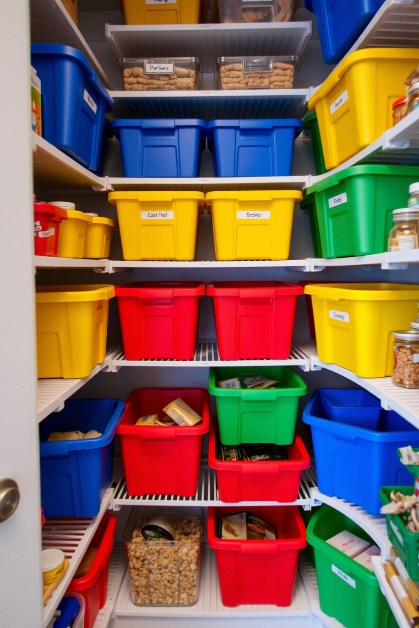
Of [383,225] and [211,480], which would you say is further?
[211,480]

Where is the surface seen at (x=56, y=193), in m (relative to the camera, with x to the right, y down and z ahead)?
(-0.76, -0.60, 1.88)

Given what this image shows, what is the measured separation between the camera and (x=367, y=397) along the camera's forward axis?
181 cm

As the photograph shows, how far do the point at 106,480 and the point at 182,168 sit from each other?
1373 mm

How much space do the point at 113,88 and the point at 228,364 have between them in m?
1.52

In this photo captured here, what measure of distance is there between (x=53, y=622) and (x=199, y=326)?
1293 mm

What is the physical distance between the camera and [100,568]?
1437mm

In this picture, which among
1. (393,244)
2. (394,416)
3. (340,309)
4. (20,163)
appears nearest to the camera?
(20,163)

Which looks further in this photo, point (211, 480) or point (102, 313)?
point (211, 480)

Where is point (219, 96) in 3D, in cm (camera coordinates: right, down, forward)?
(4, -90, 155)

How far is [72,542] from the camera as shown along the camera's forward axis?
1353 millimetres

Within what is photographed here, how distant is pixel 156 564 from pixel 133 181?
1.62 m

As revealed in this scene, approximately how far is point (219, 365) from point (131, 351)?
38cm

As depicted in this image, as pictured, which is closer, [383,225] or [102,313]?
[383,225]

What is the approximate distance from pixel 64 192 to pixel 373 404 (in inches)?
72.3

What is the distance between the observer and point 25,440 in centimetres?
76

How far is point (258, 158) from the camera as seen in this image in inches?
62.4

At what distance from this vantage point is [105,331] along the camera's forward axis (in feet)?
5.13

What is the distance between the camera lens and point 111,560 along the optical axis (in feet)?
6.21

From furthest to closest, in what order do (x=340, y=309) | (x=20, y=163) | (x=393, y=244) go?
(x=340, y=309) → (x=393, y=244) → (x=20, y=163)

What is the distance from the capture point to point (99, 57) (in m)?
1.89

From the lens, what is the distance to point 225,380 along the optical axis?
1837mm

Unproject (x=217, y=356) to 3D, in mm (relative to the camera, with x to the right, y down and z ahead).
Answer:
(36, 193, 1708)
